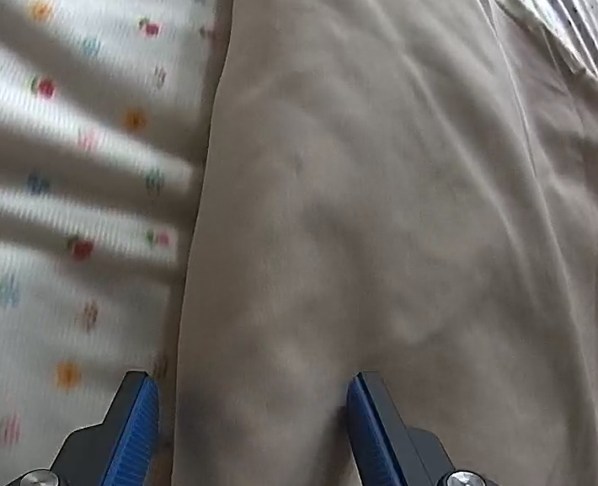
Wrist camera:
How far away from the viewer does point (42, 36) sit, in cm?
13 centimetres.
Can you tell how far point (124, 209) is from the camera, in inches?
5 inches.
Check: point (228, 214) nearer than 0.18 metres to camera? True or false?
True.
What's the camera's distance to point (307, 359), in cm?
12 centimetres.
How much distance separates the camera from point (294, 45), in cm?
13 centimetres.
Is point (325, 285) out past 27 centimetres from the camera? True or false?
False.
